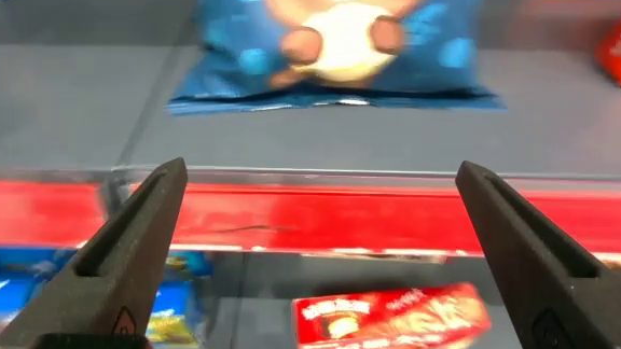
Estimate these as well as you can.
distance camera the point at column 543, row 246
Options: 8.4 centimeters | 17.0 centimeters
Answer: 8.4 centimeters
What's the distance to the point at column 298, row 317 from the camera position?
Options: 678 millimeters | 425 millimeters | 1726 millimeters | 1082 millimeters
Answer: 425 millimeters
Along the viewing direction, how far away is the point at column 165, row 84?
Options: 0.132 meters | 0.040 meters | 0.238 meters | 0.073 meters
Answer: 0.238 meters
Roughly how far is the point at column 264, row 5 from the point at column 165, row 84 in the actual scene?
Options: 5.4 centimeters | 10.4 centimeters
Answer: 10.4 centimeters
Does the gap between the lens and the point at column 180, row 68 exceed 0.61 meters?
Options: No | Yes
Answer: No
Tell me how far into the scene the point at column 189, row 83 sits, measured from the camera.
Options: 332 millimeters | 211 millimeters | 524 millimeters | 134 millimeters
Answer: 211 millimeters
